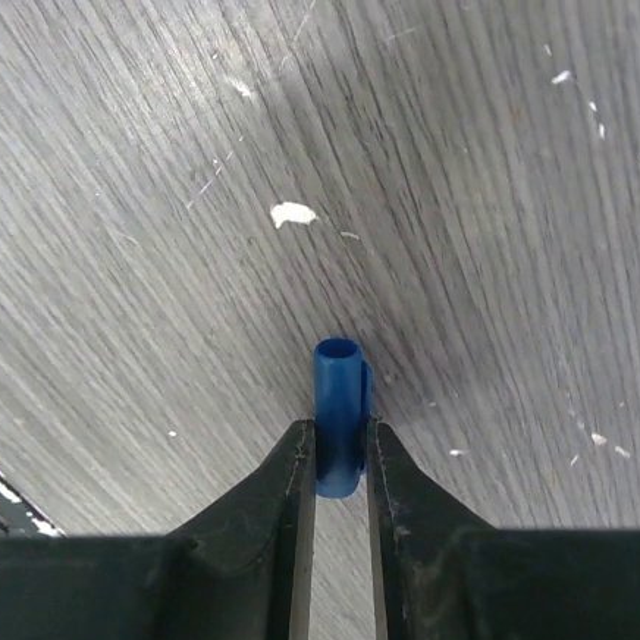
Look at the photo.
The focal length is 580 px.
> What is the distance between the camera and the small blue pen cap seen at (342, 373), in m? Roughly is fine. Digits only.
0.13
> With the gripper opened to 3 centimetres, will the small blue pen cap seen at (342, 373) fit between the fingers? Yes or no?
Yes.
